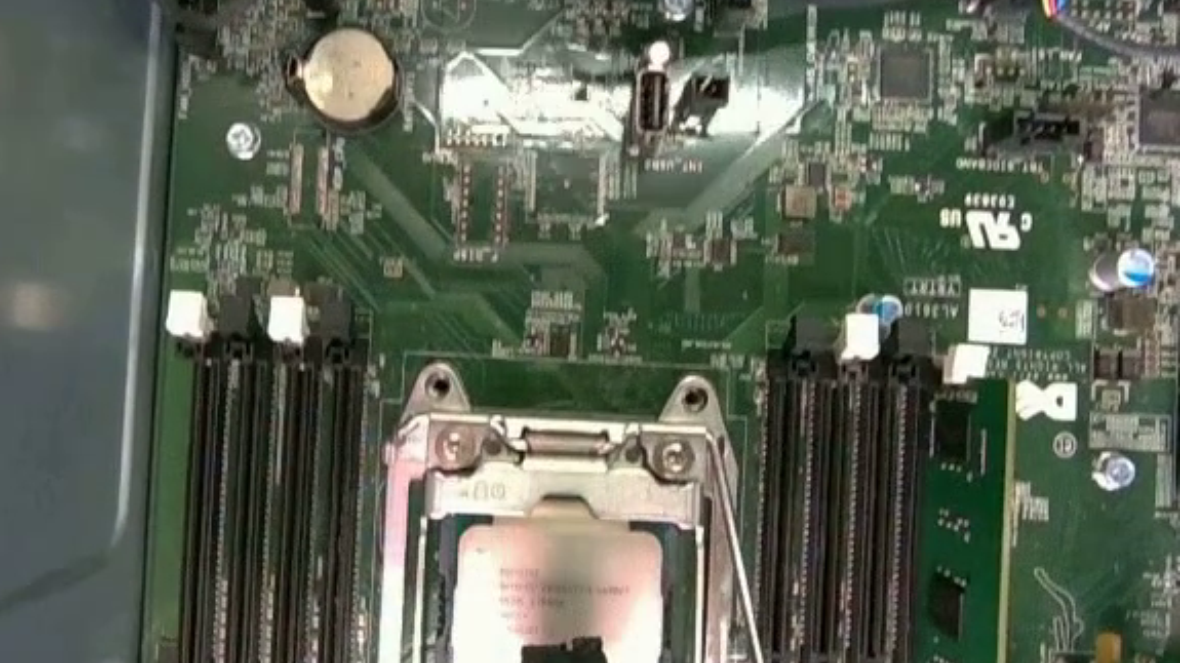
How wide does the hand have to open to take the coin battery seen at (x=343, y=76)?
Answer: 2.2 cm
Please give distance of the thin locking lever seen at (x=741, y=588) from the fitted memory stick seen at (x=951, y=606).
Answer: 4.0 cm
